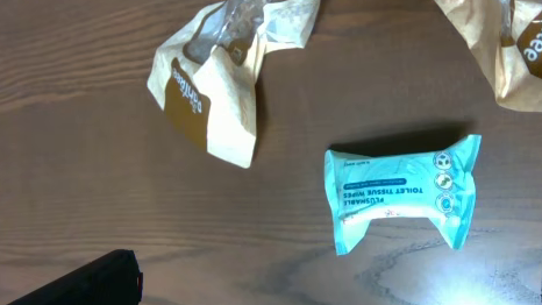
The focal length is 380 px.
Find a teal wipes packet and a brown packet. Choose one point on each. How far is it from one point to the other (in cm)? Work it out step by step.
Teal wipes packet: at (409, 185), depth ≈ 27.5 cm
Brown packet: at (539, 0), depth ≈ 25.5 cm
Gap across the image ≈ 15.3 cm
Depth gap = 27.5 − 25.5 = 2.0 cm
Distance = √(gap across the image² + depth gap²) = √(15.3² + 2.0²) = 15.4 cm
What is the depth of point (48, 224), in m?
0.447
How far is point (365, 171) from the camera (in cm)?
29.3
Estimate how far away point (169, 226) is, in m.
0.395
